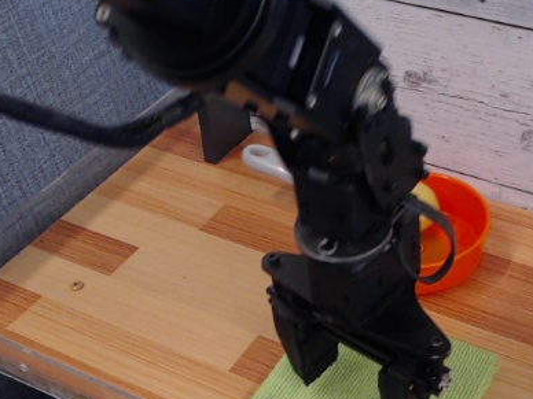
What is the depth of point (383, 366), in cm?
36.7
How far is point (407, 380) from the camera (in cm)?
35.9
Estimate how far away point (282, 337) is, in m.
0.406
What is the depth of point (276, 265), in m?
0.389
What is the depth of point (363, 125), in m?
0.280
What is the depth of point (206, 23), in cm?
20.2
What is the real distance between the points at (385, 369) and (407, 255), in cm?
5.1
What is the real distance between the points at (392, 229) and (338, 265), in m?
0.029
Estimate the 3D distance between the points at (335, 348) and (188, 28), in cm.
24.8
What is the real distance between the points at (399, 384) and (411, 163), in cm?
9.7
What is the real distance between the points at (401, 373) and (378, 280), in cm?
4.2
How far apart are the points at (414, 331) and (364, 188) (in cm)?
7.3
